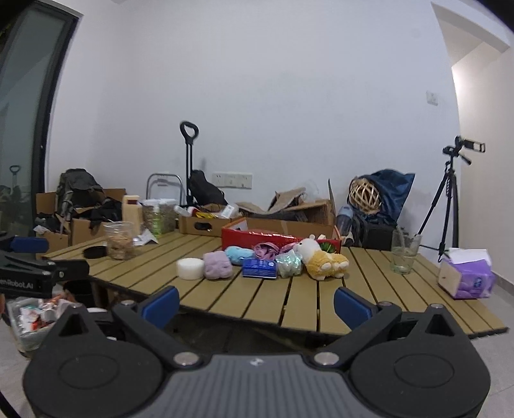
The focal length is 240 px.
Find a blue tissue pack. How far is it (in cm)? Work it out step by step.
Location: (259, 267)
Opposite edges: (241, 268), (277, 270)
Size in pixels = √((277 - 241)² + (270 - 268)²) = 36 px
Physical size ≈ 7.6 cm
Distance = focal length · physical size / size in pixels = 240 · 7.6 / 36 = 50.7 cm
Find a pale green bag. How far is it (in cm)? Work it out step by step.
Location: (289, 263)
Opposite edges: (286, 252), (292, 276)
Size in pixels = √((292 - 286)² + (276 - 252)²) = 25 px
Physical size ≈ 5.5 cm
Distance = focal length · physical size / size in pixels = 240 · 5.5 / 25 = 52.8 cm
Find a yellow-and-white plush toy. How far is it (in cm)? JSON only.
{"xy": [323, 257], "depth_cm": 50.0}
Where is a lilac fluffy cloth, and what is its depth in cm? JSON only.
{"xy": [218, 264], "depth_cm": 47.6}
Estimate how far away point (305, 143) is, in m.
1.299
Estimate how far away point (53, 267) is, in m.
0.139
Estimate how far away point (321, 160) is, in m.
1.299
